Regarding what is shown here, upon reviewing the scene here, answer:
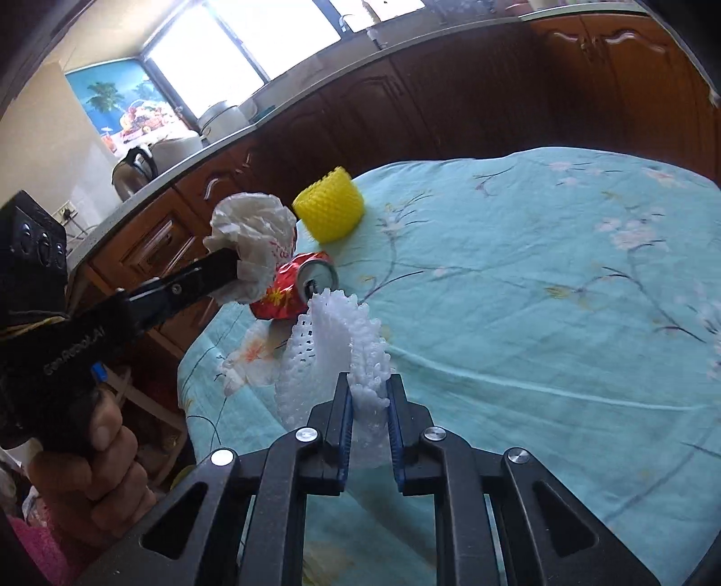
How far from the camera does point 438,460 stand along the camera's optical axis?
0.072 metres

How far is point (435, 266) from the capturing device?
24.7 cm

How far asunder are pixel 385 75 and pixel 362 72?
105 mm

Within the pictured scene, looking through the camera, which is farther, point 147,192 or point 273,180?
point 273,180

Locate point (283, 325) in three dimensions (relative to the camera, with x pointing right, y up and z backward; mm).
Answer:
(-89, -18, -293)

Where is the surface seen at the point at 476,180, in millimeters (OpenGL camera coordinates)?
(139, 160, -300)

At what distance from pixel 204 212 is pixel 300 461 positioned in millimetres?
856

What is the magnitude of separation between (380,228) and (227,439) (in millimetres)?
302

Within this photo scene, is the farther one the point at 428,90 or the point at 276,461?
the point at 428,90

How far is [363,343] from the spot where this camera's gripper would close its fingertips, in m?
0.020

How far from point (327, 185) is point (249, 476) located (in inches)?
13.89

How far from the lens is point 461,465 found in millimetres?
64

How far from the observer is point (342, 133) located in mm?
1119

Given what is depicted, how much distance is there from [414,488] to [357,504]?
0.101 m

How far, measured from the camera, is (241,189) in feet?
2.948

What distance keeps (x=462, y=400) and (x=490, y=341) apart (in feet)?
0.145

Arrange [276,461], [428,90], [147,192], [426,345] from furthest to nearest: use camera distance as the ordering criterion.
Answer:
[428,90] → [147,192] → [426,345] → [276,461]

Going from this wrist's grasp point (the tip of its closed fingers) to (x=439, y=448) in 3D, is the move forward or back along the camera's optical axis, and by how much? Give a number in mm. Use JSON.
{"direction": "back", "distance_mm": 57}

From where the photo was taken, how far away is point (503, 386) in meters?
0.147

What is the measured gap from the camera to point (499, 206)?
0.816ft

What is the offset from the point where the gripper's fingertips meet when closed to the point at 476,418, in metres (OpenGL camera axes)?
(0.064, -0.028, -0.014)

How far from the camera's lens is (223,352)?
1.061 feet

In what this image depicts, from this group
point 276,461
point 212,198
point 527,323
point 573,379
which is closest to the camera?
point 276,461

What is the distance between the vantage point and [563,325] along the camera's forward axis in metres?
0.144

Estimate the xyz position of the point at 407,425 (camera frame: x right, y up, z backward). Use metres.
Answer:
(0.014, -0.038, -0.085)

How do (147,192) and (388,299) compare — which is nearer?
(388,299)

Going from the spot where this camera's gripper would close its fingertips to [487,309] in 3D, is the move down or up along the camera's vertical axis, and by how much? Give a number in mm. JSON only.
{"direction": "up", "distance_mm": 36}
